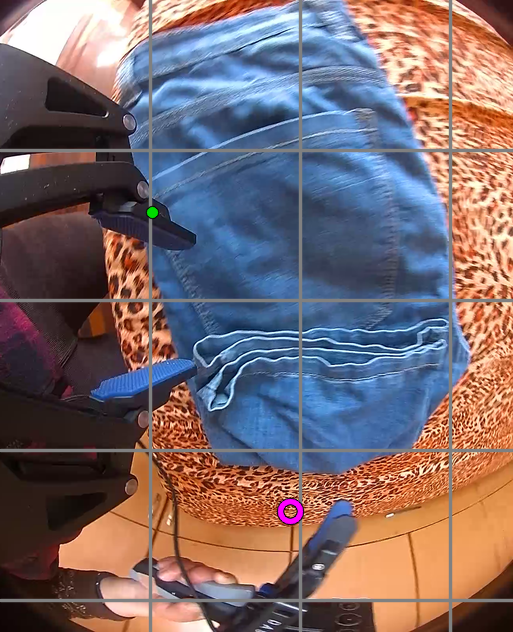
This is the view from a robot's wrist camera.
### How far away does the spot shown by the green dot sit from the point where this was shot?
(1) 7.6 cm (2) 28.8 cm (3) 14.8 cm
(1) 7.6 cm

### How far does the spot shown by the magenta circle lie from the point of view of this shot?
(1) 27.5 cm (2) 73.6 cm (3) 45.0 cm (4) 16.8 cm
(1) 27.5 cm

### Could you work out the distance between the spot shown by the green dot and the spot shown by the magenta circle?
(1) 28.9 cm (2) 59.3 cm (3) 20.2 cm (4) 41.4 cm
(4) 41.4 cm

